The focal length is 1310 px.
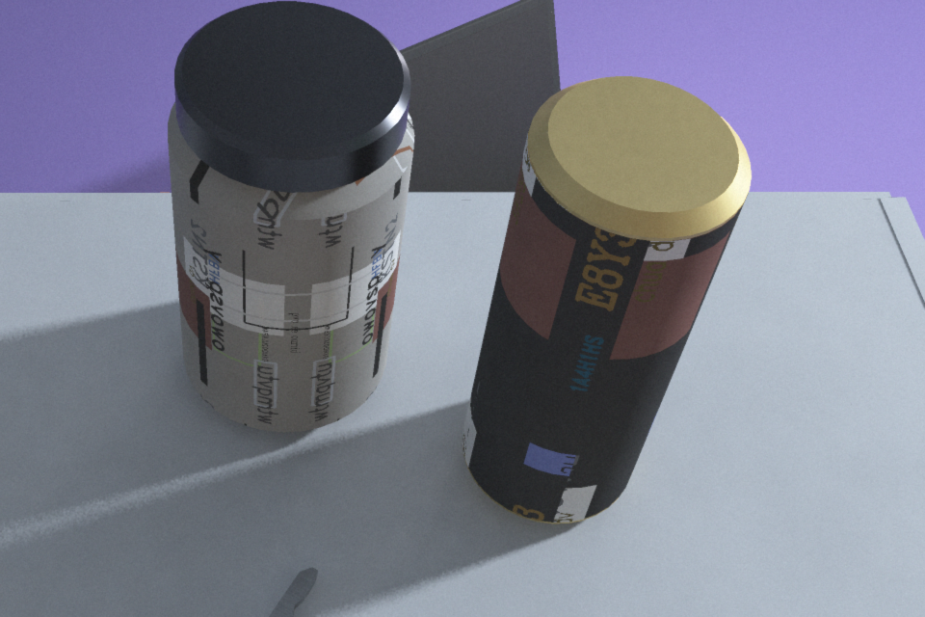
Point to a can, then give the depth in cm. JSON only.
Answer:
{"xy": [597, 290], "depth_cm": 30.6}

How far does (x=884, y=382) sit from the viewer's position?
44.2cm

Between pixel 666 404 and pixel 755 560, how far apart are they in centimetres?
5.9

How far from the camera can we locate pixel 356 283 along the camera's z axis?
35.1cm

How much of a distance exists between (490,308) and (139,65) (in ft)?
3.552

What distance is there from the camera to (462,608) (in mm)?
371

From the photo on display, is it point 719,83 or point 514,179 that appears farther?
point 719,83

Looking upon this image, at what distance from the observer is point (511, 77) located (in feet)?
3.987

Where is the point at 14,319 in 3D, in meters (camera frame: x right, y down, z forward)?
(-0.141, 0.004, 0.415)

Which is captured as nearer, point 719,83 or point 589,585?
point 589,585

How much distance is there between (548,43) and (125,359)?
879 millimetres

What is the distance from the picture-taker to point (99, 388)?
402 millimetres

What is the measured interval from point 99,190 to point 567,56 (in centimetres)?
52.7

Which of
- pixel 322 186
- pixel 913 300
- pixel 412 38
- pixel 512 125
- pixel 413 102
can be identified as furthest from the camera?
pixel 412 38

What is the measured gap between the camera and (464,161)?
1.219 meters

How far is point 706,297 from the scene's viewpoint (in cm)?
45.6

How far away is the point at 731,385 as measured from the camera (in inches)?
17.05

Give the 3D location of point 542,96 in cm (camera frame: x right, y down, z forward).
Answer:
(7.7, -20.1, 125.1)
